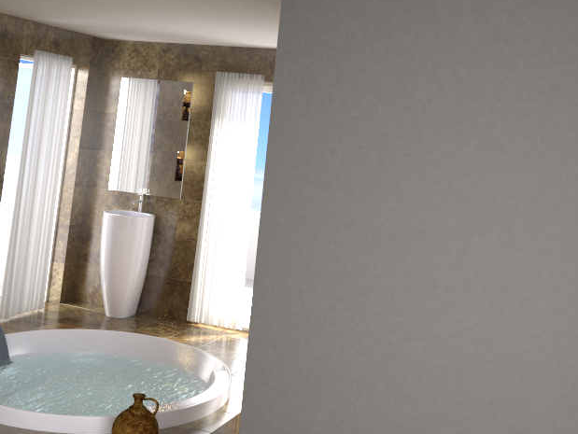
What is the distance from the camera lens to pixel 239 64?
7241 mm

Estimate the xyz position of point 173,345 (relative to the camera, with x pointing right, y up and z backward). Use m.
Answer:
(-0.82, -0.89, -6.06)

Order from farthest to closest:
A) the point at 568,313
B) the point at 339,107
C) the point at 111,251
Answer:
the point at 111,251, the point at 339,107, the point at 568,313

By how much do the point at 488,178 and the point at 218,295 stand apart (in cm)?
483

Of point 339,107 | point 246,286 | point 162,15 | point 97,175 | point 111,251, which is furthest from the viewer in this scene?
point 246,286

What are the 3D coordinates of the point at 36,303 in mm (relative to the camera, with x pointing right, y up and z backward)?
(-2202, -732, -7362)

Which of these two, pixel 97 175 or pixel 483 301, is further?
pixel 97 175

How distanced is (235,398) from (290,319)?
91.2 inches

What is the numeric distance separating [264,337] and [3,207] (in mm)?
5388

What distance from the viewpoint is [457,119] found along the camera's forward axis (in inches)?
112

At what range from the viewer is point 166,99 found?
7507mm

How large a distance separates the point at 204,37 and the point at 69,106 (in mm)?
1676

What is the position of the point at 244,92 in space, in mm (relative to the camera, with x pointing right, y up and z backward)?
(-404, 1104, -7210)

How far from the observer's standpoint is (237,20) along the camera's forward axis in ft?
17.8

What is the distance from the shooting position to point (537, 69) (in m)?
2.74

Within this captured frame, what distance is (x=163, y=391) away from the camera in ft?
17.8

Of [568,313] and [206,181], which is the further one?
[206,181]

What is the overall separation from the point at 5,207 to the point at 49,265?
2.33 ft

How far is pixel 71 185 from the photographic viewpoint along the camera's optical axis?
25.2 feet

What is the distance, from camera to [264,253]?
313 cm

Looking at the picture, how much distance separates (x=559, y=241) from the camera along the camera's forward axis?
276 centimetres

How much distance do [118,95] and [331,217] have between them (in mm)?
5134

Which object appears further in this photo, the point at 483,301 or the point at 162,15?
the point at 162,15
